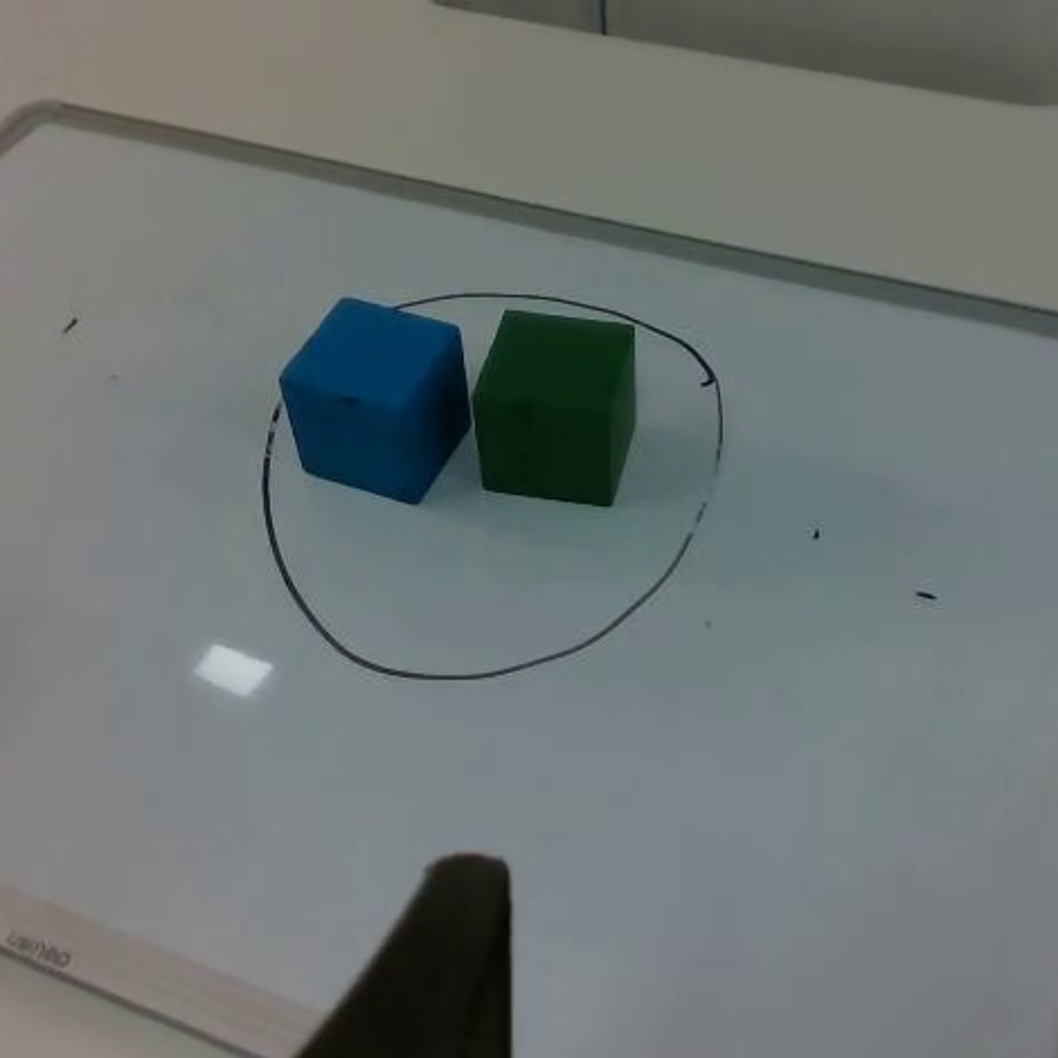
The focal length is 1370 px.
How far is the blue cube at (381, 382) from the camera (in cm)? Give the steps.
Actual span ≈ 6.7 cm
Opposite edges: (351, 485), (402, 312)
Span in the image = √((402 − 351)² + (485 − 312)²) = 180 px
Depth = focal length × actual span / span in the image = 1370 × 6.7 / 180 = 51.0 cm
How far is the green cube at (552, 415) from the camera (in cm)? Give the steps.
Actual span ≈ 6.7 cm
Opposite edges: (541, 498), (567, 316)
Span in the image = √((567 − 541)² + (498 − 316)²) = 184 px
Depth = focal length × actual span / span in the image = 1370 × 6.7 / 184 = 49.9 cm
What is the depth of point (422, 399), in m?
0.49
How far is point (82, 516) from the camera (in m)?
0.52
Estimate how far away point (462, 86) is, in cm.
71.8
